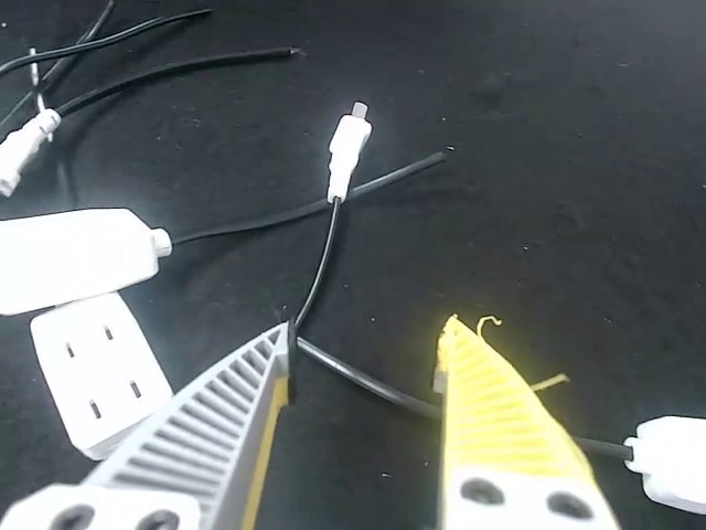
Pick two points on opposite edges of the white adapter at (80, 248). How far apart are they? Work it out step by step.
Real size ≈ 3.0 cm
Opposite edges: (76, 211), (87, 298)
Apparent size = √((87 − 76)² + (298 − 211)²) = 88 px
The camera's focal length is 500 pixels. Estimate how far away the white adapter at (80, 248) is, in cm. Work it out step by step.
Distance from the camera = focal length × real size / apparent size = 500 × 3.0 / 88 = 17.0 cm
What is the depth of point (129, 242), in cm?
16.5
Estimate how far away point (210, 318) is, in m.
0.189
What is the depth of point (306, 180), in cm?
23.1
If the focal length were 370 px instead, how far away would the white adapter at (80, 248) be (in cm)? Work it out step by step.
Distance from the camera = focal length × real size / apparent size = 370 × 3.0 / 88 = 12.6 cm
